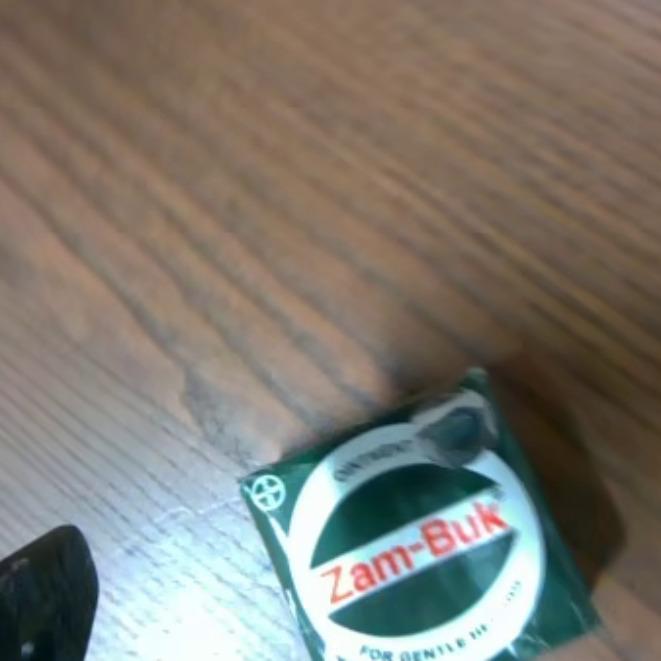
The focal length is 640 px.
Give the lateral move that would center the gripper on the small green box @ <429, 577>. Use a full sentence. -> To line the gripper up with the small green box @ <429, 577>, it needs to move 0.8 centimeters to the right.
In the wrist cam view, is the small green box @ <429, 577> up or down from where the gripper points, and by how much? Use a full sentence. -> In the gripper's frame, the small green box @ <429, 577> sits relative to its pointing line, up or down, at 3.5 centimeters down.
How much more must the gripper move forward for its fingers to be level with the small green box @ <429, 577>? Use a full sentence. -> Counting only the direction the gripper points, the small green box @ <429, 577> is ahead of the jaw tips by 3.1 centimeters.
